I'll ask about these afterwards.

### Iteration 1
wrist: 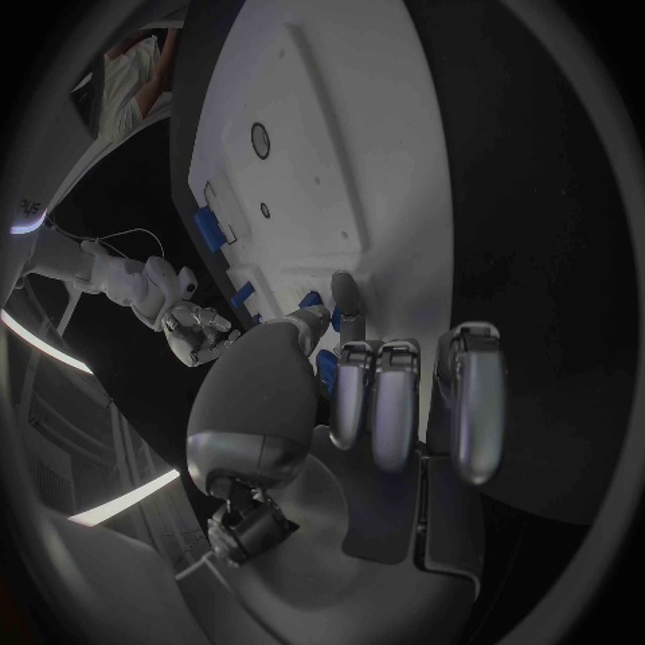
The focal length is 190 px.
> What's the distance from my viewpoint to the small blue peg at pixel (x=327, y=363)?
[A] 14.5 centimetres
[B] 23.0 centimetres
B
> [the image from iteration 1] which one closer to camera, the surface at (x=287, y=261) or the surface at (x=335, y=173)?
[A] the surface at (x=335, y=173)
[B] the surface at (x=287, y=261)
A

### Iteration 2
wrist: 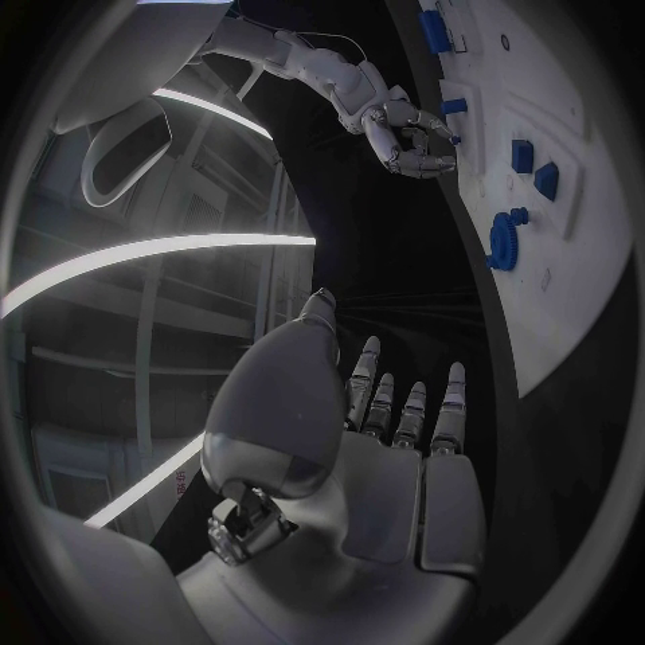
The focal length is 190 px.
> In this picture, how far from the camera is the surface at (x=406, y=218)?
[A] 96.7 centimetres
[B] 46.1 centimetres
A
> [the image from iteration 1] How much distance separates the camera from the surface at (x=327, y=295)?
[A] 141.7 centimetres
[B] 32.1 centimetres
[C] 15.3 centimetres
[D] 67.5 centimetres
C
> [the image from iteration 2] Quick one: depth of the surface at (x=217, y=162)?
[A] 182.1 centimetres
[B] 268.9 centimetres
A
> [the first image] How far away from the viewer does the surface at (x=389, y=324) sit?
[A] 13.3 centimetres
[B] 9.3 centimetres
A
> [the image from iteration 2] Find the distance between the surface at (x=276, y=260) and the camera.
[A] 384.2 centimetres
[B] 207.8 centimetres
B
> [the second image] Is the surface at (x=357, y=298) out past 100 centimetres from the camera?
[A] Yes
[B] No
A
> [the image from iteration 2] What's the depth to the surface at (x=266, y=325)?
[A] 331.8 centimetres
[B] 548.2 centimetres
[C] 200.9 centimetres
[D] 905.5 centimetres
C
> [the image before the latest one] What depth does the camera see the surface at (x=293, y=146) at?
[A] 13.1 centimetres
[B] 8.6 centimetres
B
